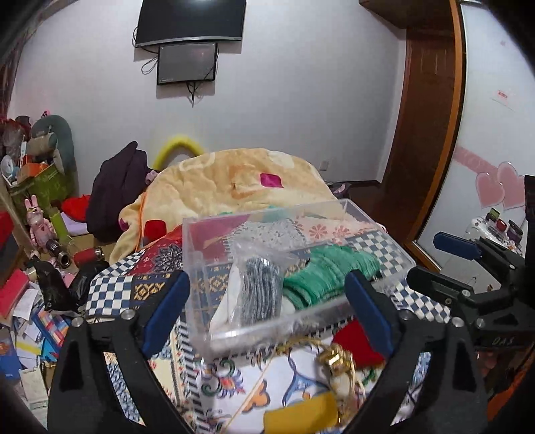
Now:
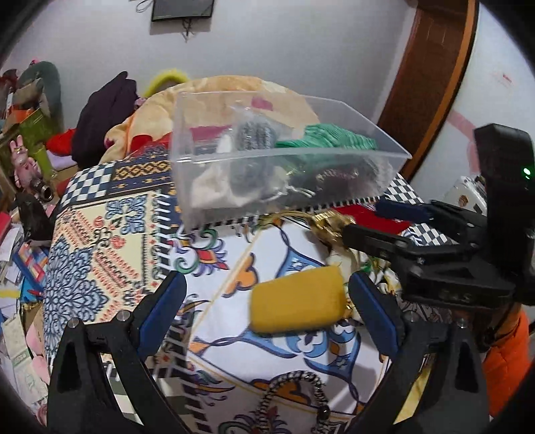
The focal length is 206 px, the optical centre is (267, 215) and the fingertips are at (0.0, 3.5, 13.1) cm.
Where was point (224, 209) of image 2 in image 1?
[238, 347]
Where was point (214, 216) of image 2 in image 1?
[231, 352]
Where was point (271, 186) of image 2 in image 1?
[278, 324]
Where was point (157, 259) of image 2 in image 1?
[186, 383]
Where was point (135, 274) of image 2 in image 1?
[169, 392]
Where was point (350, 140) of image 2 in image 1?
[353, 268]
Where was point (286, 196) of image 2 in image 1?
[292, 332]
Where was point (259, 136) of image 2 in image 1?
[266, 284]
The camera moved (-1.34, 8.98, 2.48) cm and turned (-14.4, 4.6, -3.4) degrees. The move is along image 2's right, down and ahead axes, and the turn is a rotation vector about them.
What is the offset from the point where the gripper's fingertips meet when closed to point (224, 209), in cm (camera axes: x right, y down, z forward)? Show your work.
In image 1: (238, 347)
Lens distortion: too large to triangulate
Estimated depth ≈ 17.2 cm
Right of the camera = (x - centre x) · depth / focal length = (224 - 267) · 17.2 / 206 = -3.6 cm
Down from the camera = (y - centre y) · depth / focal length = (209 - 215) · 17.2 / 206 = -0.5 cm
Offset = (right, down, depth) - fingertips = (-3.6, -0.5, 17.2) - (0.0, 3.5, 13.1) = (-3.6, -4.0, 4.1) cm
Would closing now pinch that exact spot? no
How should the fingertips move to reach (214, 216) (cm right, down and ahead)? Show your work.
In image 1: (231, 352)
Lens distortion: too large to triangulate
Estimated depth ≈ 17.3 cm
Right of the camera ≈ -4.6 cm
Down from the camera ≈ 0.0 cm
Offset = (right, down, depth) - fingertips = (-4.6, 0.0, 17.3) - (0.0, 3.5, 13.1) = (-4.6, -3.5, 4.2) cm
Would closing now pinch that exact spot? no
